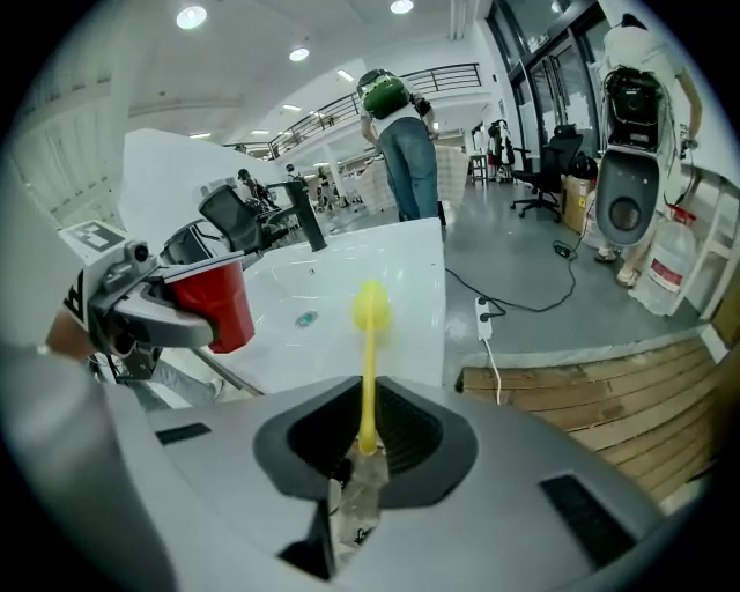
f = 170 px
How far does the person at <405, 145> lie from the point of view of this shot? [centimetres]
98.1
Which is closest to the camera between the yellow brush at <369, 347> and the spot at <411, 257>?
yellow brush at <369, 347>
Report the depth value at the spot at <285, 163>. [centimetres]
463.7
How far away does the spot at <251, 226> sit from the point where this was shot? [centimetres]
126.0
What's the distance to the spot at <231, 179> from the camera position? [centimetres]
305.4
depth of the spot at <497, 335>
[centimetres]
59.8
